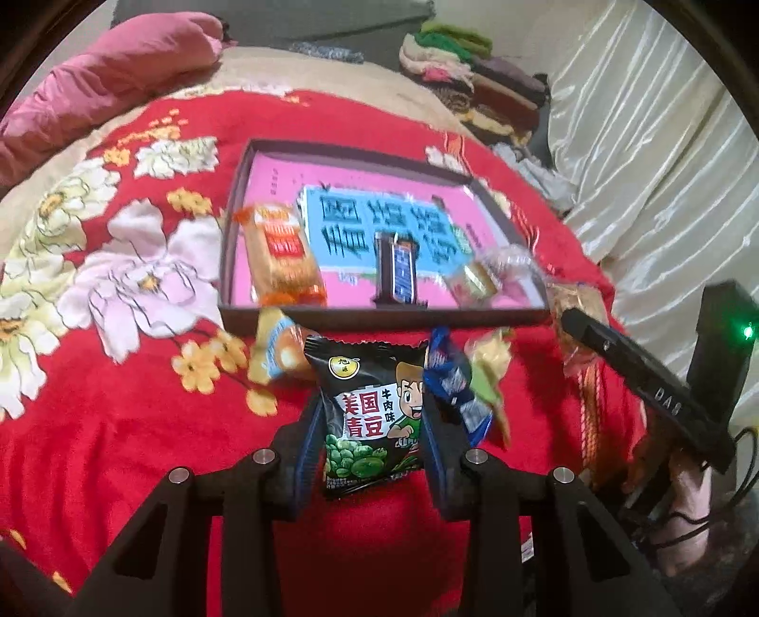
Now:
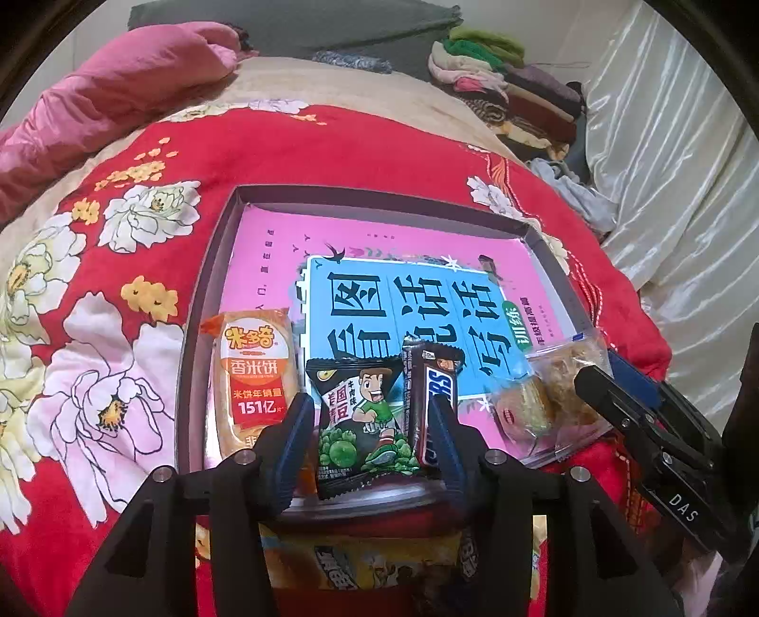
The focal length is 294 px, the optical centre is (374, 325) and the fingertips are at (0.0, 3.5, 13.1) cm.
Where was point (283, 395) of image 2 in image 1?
[300, 243]
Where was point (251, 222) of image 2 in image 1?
[260, 164]
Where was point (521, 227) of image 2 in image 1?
[466, 179]
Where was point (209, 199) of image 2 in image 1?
[224, 151]
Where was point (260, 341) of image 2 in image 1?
[280, 217]
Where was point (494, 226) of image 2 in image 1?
[445, 177]
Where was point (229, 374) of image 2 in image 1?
[263, 231]
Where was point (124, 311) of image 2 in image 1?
[166, 212]
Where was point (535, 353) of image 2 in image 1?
[476, 257]
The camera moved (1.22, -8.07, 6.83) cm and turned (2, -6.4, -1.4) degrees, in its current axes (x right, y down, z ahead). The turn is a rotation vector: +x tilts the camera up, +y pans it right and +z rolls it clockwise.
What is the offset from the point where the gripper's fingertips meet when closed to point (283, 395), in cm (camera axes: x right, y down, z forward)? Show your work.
In image 1: (300, 243)
Lens distortion: small
With the camera's turn undone = (300, 243) rotated by (-2, 6.4, 1.4) degrees = (336, 254)
Parallax in y = 254 − 395 = -141 px
Pixels from centre = 254 − 325 = -71 px
Depth = (focal length × move down − pixels from centre × move ahead) / parallax = (294 × (-8.07) − (-71) × 6.83) / (-141) = (-2372.58 − (-484.93)) / (-141) = -1887.65 / (-141) = 13.4 cm
Right of the camera ≈ -4.3 cm
Down from the camera ≈ 3.3 cm
Offset = (right, down, depth) − fingertips = (-4.3, 3.3, 13.4) − (0.0, 3.5, 13.1) = (-4.3, -0.2, 0.3) cm
If I closed now, would that point be between the fingertips? maybe
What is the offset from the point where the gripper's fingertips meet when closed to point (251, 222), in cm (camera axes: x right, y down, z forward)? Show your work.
In image 1: (260, 164)
Lens distortion: too large to triangulate
Depth by eye ≈ 20.8 cm
Right of the camera ≈ -9.8 cm
Down from the camera ≈ -8.1 cm
Offset = (right, down, depth) − fingertips = (-9.8, -8.1, 20.8) − (0.0, 3.5, 13.1) = (-9.8, -11.6, 7.7) cm
If I closed now, would that point be between the fingertips? no
